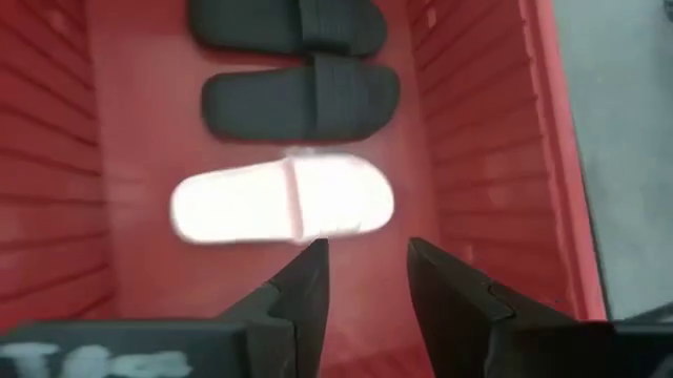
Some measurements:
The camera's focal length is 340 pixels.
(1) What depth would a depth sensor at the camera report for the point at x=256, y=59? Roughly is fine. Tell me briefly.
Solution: In camera coordinates, the point at x=256, y=59 has a depth of 42 cm.
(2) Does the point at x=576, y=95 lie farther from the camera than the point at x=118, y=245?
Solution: yep
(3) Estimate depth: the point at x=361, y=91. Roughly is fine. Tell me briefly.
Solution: The point at x=361, y=91 appears at a camera distance of 40 cm.
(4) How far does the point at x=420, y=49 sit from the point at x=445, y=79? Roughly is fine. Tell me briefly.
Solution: The real-world distance between the point at x=445, y=79 and the point at x=420, y=49 is approximately 7 cm.
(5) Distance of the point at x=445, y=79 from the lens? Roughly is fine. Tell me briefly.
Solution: The camera sees the point at x=445, y=79 at a depth of 40 cm.
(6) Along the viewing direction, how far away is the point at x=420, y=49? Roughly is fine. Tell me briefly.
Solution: The point at x=420, y=49 lies at roughly 44 cm from the camera.
